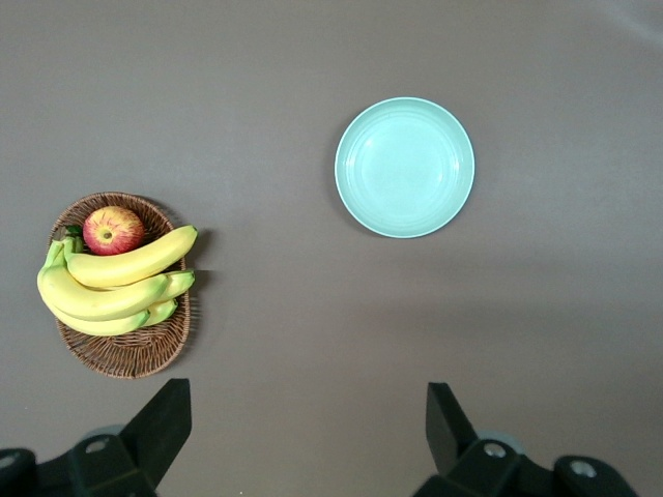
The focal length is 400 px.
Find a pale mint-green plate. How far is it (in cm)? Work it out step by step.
Pixel: (405, 167)
Opposite edges: (404, 97), (404, 238)
Size in pixels = 238 - 97 = 141 px
True size ≈ 19.9 cm
Distance from the camera = focal length * true size / size in pixels = 400 * 19.9 / 141 = 56.5 cm
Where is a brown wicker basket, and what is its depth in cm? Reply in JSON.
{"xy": [131, 352], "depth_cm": 61.5}
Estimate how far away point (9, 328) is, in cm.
62.7
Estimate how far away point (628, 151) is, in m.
0.588
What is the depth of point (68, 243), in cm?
55.1
